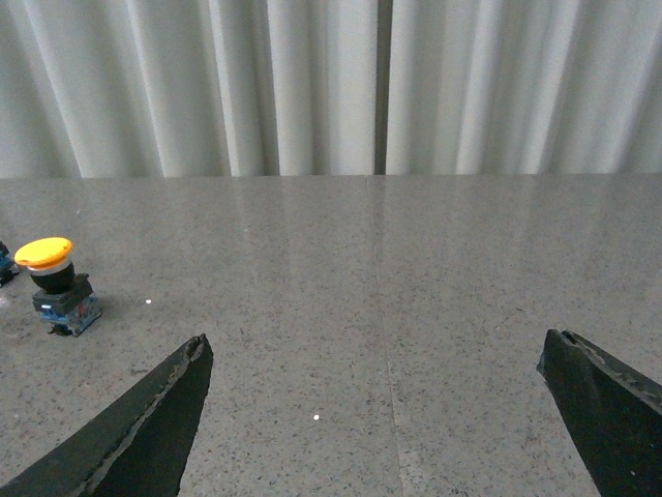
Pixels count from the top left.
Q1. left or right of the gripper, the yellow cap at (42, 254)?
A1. left

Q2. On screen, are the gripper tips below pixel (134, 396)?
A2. no

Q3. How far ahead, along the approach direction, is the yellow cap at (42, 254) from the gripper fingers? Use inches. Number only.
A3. 7.7

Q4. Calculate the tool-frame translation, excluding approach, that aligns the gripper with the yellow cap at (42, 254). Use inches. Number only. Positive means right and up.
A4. (-9.1, -3.4)

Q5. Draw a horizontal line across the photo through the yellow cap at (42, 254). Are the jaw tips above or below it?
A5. below

